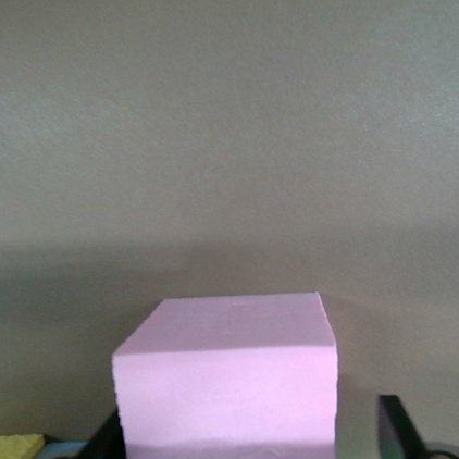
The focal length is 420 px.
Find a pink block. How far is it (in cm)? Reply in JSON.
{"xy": [227, 379], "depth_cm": 11.2}
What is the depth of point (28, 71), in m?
0.156
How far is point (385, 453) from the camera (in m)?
0.136
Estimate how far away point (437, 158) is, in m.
0.165
